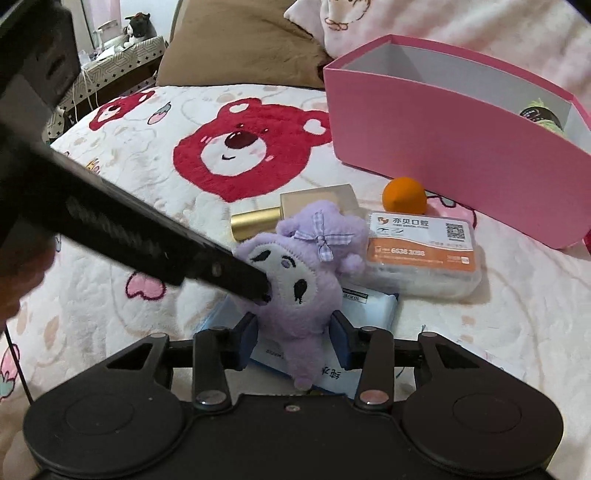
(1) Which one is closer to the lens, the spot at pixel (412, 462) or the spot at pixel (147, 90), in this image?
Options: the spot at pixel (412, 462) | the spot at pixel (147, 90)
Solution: the spot at pixel (412, 462)
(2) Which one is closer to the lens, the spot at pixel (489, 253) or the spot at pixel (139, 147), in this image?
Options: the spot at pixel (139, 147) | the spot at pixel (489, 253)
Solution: the spot at pixel (489, 253)
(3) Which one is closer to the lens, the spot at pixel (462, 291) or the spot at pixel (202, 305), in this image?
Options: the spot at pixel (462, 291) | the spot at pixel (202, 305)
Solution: the spot at pixel (462, 291)
